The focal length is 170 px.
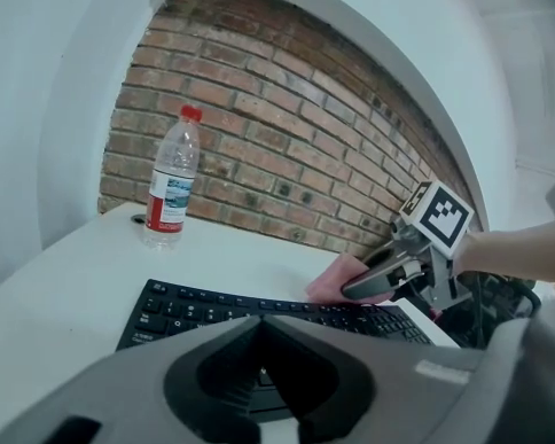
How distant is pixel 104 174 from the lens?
322mm

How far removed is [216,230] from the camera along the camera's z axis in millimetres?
420

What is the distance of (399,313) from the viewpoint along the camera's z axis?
27.8 centimetres

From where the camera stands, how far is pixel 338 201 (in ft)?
1.892

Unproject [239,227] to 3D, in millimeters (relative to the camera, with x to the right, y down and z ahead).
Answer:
(-112, 16, 494)

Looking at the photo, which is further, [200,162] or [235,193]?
[235,193]

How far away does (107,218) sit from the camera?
0.250 m

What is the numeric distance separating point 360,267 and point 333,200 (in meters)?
0.367

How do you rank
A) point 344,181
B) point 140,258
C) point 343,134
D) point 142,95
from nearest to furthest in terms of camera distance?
point 140,258, point 142,95, point 343,134, point 344,181

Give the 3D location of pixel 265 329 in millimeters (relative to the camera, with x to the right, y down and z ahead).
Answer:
(-6, 67, 95)

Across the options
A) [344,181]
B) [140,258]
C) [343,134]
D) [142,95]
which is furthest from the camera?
[344,181]

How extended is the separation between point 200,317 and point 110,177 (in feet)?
1.535

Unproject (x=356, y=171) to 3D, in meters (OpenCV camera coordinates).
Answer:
(0.268, -0.173, 0.565)

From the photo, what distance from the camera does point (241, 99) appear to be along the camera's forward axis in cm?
39.0

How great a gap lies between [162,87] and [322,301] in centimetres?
57.8

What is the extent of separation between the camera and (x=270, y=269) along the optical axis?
332mm

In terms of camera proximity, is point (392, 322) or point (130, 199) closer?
point (392, 322)

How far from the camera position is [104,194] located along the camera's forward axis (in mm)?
335

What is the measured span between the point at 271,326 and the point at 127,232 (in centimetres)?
31.0

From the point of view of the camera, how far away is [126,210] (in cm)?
31.6

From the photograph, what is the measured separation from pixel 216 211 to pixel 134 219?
0.210 metres

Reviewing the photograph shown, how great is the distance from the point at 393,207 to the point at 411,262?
607 millimetres

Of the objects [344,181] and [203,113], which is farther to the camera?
[344,181]
